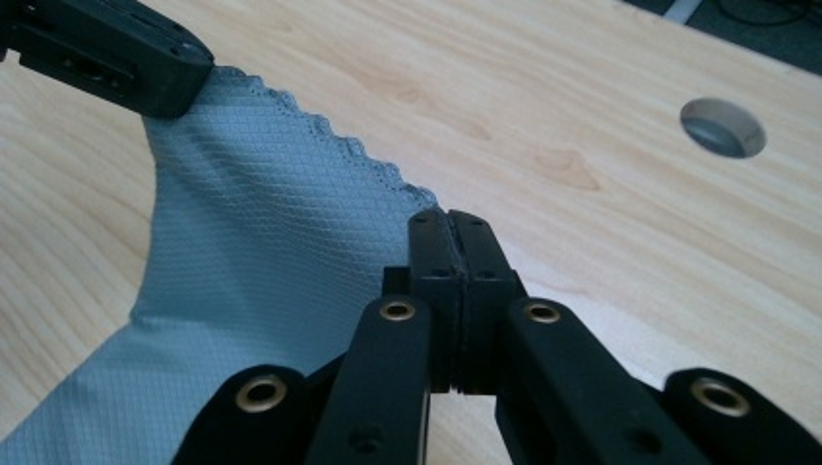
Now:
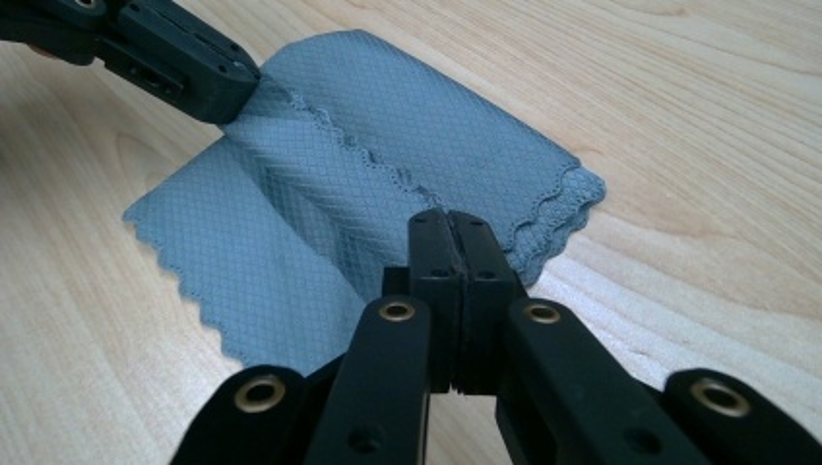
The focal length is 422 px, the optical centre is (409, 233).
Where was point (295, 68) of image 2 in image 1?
moved
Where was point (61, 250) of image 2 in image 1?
out of view
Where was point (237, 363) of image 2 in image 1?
out of view
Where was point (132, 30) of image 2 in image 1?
moved
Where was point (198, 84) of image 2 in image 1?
moved
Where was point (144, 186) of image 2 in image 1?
out of view
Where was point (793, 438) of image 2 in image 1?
on the gripper
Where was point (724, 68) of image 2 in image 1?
hidden
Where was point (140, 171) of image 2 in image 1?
out of view
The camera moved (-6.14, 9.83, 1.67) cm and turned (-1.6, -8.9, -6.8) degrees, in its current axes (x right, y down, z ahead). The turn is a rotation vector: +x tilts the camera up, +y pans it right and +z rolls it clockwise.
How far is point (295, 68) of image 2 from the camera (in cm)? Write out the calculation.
Same point in image 1: it moved, so can't triangulate
Depth by eye ≈ 15.2 cm
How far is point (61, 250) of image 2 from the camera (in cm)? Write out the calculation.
Same point in image 1: out of view, so can't triangulate
Depth by eye ≈ 15.8 cm
